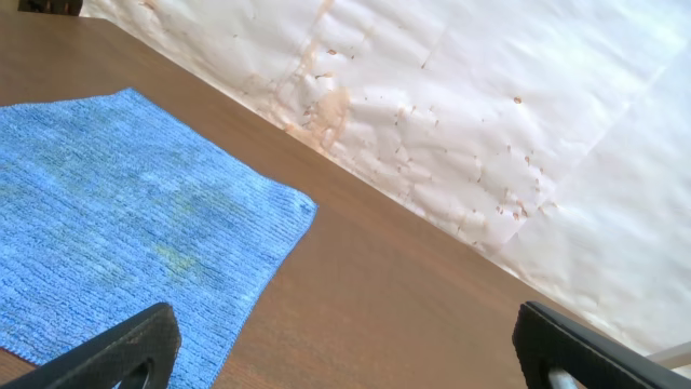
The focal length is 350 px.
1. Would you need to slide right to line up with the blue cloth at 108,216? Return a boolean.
False
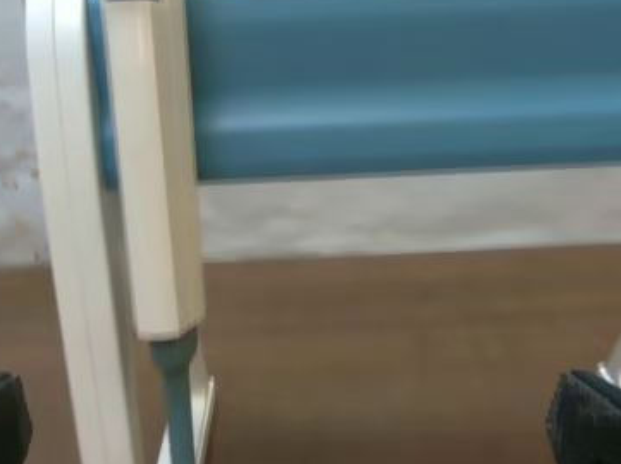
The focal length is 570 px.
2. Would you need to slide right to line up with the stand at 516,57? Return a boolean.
True
